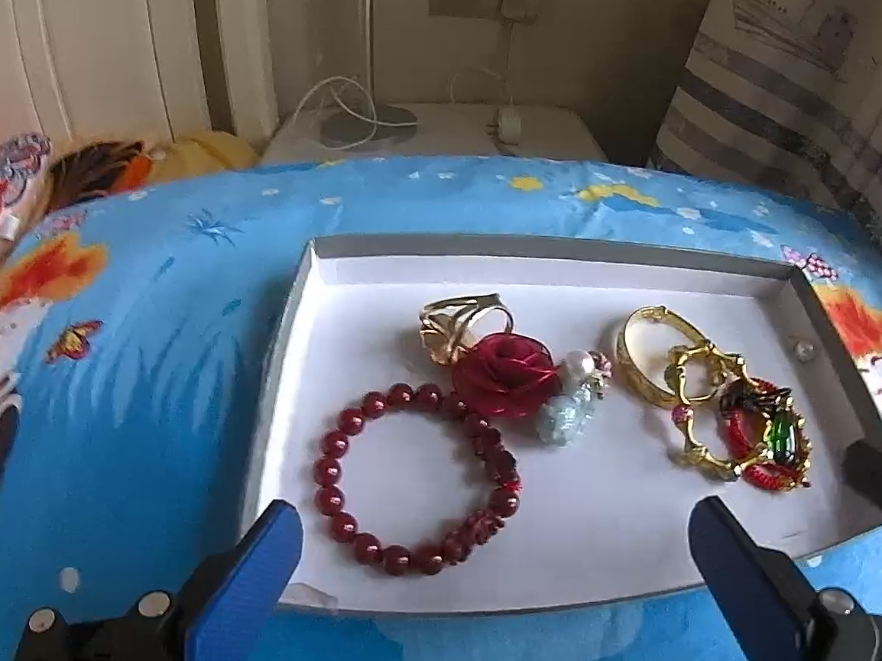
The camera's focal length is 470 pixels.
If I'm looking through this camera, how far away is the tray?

17.6 centimetres

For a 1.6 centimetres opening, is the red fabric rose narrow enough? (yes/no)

No

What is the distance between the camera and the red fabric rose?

18.8 centimetres

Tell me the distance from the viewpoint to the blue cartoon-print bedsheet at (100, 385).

18.3 centimetres

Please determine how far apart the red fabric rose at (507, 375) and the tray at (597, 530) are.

7.2 centimetres

